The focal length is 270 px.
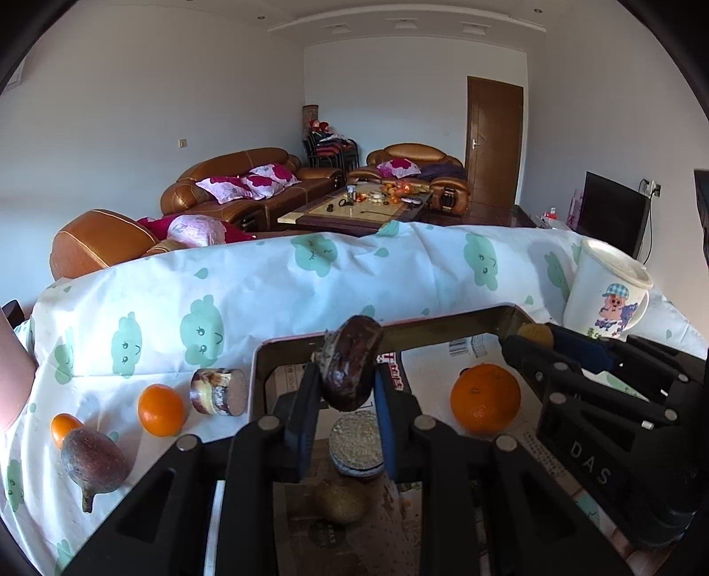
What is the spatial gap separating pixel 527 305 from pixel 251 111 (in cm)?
373.8

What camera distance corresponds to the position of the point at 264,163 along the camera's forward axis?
2797mm

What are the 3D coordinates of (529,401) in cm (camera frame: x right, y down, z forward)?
(13.9, 7.4, 16.2)

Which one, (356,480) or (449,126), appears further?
(449,126)

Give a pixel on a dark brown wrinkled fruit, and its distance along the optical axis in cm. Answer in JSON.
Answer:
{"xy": [352, 368], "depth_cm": 10.3}

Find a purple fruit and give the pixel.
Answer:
(93, 461)

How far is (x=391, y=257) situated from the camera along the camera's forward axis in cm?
24.6

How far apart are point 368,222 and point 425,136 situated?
3063 millimetres

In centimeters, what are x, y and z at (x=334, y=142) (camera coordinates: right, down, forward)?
(-17.6, -235.1, 348.3)

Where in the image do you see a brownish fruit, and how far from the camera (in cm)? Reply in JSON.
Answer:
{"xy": [341, 501], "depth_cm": 10.2}

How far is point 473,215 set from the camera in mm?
3176

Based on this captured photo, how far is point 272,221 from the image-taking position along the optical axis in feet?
7.099

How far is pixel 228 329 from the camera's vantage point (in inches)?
8.56

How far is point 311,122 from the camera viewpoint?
3.556m

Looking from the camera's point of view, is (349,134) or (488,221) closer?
(488,221)

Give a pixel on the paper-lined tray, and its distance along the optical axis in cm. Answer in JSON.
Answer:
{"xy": [443, 320], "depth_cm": 18.7}

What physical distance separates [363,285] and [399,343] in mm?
67

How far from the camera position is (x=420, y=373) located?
0.193 m

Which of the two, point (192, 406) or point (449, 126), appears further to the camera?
point (449, 126)

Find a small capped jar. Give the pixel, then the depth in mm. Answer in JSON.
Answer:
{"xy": [357, 445], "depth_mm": 122}

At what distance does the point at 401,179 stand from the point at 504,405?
3.260m

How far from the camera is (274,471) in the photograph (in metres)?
0.063
